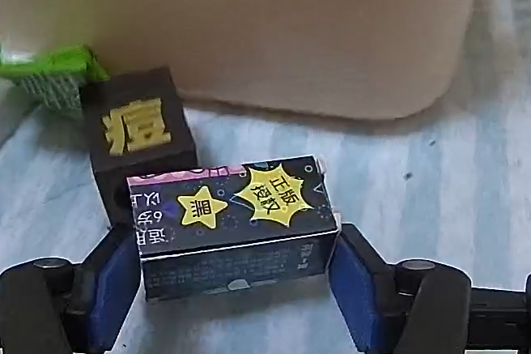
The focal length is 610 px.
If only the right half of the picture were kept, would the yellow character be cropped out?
Yes
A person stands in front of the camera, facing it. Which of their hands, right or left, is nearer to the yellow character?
Right
